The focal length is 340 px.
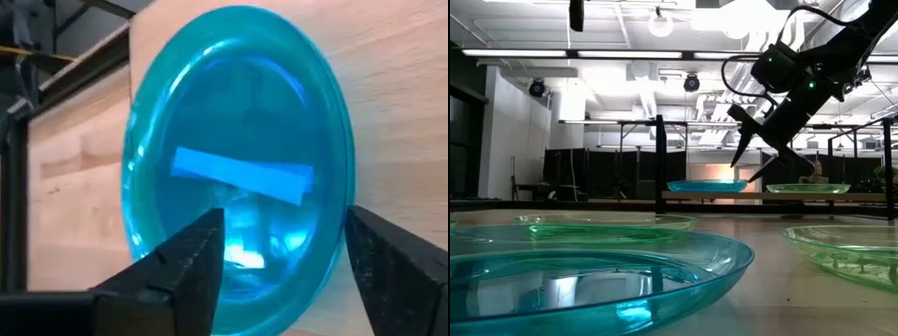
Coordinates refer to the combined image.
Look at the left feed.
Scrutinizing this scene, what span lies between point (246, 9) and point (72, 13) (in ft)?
10.689

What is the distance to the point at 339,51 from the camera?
0.137 meters

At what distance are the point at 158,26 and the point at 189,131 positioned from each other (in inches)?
3.45

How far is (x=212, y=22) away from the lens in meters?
0.169

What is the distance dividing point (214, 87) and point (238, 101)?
1.9cm

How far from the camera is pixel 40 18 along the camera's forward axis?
3090 millimetres

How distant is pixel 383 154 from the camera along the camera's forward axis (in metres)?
0.123

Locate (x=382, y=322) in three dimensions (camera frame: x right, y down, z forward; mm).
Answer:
(39, 38, 78)

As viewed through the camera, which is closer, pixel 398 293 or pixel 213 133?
pixel 398 293

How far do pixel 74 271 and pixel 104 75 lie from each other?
0.232 meters

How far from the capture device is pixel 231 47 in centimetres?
16.5

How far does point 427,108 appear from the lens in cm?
11.2

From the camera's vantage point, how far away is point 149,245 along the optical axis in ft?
0.667

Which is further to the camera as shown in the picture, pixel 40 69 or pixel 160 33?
pixel 40 69

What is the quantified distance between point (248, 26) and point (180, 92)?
0.059 m

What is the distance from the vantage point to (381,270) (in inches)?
3.06

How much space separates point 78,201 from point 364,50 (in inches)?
14.90

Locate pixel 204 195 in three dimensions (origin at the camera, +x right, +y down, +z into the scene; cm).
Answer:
(-1.0, 1.5, 18.5)

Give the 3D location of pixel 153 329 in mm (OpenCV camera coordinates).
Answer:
(-11, 25, 52)

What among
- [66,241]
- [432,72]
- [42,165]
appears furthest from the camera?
[42,165]

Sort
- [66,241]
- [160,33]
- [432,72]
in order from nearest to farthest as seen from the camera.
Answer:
[432,72] < [160,33] < [66,241]

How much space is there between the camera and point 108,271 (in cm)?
36.1

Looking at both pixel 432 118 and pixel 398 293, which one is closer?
pixel 398 293
